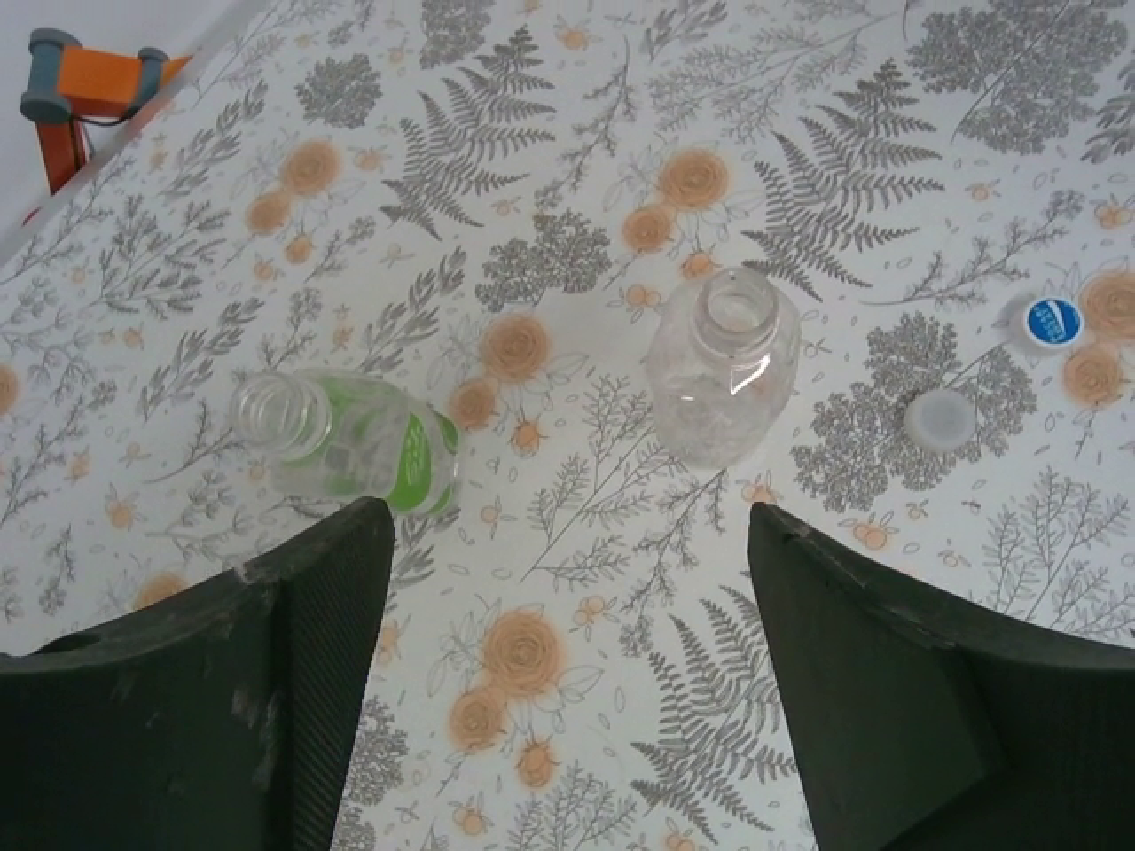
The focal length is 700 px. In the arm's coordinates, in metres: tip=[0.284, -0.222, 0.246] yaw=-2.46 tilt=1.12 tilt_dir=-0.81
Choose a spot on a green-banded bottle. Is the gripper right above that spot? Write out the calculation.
Green-banded bottle: at (344, 438)
Where the gripper would land: (640, 567)
Error right in the picture ≈ -0.111 m
Error up in the picture ≈ 0.045 m
Picture right, in the arm's axes = (cos(yaw), sin(yaw)) = (cos(-2.46), sin(-2.46)) = (-0.777, -0.630)
Picture up, in the arm's axes = (-sin(yaw), cos(yaw)) = (0.630, -0.777)
Move = error right · picture right + error up · picture up = -0.111 · (-0.777, -0.630) + 0.045 · (0.630, -0.777) = (0.115, 0.035) m
New position = tip + move = (0.284, -0.222) + (0.115, 0.035) = (0.399, -0.187) m
Length of the move = √(0.115² + 0.035²) = 0.120 m
Lined up (within 0.02 m)? 0.120 ≥ 0.02, so no
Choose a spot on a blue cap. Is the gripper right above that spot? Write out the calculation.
Blue cap: at (1050, 323)
Where the gripper would land: (640, 567)
Error right in the picture ≈ 0.213 m
Error up in the picture ≈ 0.121 m
Picture right, in the arm's axes = (cos(yaw), sin(yaw)) = (cos(-2.46), sin(-2.46)) = (-0.777, -0.630)
Picture up, in the arm's axes = (-sin(yaw), cos(yaw)) = (0.630, -0.777)
Move = error right · picture right + error up · picture up = 0.213 · (-0.777, -0.630) + 0.121 · (0.630, -0.777) = (-0.089, -0.228) m
New position = tip + move = (0.284, -0.222) + (-0.089, -0.228) = (0.195, -0.450) m
Length of the move = √((-0.089)² + (-0.228)²) = 0.245 m
Lined up (within 0.02 m)? 0.245 ≥ 0.02, so no
